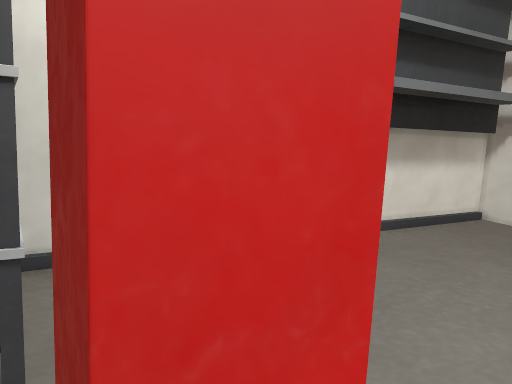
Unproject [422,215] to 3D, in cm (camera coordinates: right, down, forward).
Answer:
(159.6, 22.5, 408.7)

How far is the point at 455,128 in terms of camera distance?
3.949m

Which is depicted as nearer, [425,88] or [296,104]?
[296,104]

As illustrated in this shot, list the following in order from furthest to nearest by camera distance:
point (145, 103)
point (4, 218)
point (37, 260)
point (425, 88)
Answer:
1. point (425, 88)
2. point (37, 260)
3. point (4, 218)
4. point (145, 103)

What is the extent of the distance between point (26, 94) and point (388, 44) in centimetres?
241.5

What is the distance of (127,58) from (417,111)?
3780mm

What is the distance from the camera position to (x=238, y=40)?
0.253 metres

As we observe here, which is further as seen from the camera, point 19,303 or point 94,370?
point 19,303

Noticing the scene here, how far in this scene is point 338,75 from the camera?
0.966ft

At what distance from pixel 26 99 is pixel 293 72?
7.911 ft

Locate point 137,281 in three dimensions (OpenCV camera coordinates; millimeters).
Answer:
(-68, 51, 244)

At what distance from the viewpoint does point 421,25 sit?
3.271 meters

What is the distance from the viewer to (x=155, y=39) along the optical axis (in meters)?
0.229

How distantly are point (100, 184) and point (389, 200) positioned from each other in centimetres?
382.1

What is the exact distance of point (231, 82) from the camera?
25.5 cm

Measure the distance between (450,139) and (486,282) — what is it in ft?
6.442

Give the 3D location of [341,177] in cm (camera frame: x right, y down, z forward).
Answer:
(6.2, -1.1, 31.0)

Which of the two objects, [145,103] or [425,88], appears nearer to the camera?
[145,103]

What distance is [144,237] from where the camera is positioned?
0.795ft

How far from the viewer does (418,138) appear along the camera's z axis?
3.893 meters

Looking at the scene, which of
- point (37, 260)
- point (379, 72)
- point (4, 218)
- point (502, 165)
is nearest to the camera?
point (379, 72)

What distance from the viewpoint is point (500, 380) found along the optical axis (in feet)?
4.978

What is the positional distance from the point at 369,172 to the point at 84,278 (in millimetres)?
210
